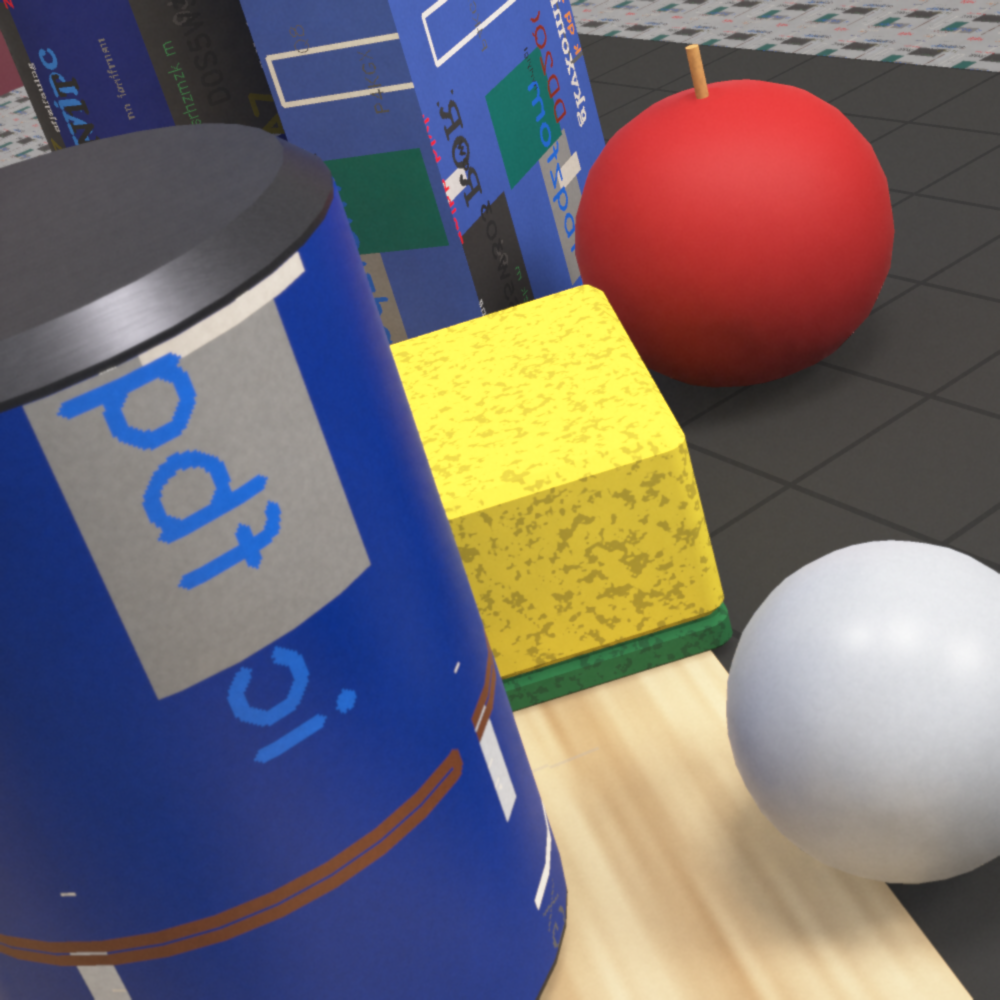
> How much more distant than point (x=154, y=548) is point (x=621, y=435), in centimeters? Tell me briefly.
Just about 9.6 centimetres.
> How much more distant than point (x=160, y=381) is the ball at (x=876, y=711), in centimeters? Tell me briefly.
Just about 3.8 centimetres.
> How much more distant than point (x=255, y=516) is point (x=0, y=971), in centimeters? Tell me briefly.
Just about 2.7 centimetres.
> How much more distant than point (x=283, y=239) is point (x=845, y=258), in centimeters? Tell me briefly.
Just about 15.3 centimetres.
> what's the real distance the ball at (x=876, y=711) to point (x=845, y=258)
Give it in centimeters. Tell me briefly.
Straight line: 14.5 centimetres.
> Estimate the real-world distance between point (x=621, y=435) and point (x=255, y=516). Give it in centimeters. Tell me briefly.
About 10.1 centimetres.
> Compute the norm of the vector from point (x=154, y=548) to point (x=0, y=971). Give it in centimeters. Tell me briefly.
I'd say 6.4 centimetres.
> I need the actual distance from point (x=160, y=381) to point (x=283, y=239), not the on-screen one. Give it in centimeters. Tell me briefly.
They're about 2.0 centimetres apart.
